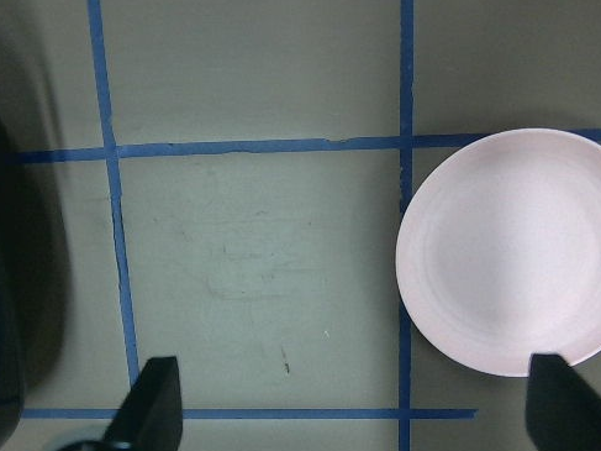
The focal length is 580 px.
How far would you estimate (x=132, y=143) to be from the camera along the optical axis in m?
0.471

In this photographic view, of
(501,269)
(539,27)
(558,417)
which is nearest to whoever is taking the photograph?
(558,417)

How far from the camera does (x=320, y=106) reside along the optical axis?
0.454 metres

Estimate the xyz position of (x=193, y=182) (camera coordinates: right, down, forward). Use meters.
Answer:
(-0.088, -0.035, 0.475)

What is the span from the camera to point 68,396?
1.725ft

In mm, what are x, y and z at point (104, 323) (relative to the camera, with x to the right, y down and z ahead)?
(-171, 85, 508)

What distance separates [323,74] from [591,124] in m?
0.210

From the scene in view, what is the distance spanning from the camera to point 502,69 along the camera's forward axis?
438 mm

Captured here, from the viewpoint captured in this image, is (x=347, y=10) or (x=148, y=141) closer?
(x=347, y=10)

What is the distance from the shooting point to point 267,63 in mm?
450

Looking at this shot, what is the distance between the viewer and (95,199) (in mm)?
483

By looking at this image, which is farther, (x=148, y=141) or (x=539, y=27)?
(x=148, y=141)

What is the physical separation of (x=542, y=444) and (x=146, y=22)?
417 mm

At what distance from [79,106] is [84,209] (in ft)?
0.275

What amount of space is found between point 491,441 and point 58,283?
1.323 feet

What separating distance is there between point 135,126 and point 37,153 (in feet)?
0.281

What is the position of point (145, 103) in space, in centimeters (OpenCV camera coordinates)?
(-12.4, -9.7, 46.3)

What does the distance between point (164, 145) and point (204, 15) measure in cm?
10.5

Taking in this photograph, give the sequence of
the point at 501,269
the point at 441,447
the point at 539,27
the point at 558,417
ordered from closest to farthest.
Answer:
1. the point at 558,417
2. the point at 539,27
3. the point at 501,269
4. the point at 441,447

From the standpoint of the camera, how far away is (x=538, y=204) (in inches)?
17.86

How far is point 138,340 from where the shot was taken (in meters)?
0.509

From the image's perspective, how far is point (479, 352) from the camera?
18.55 inches
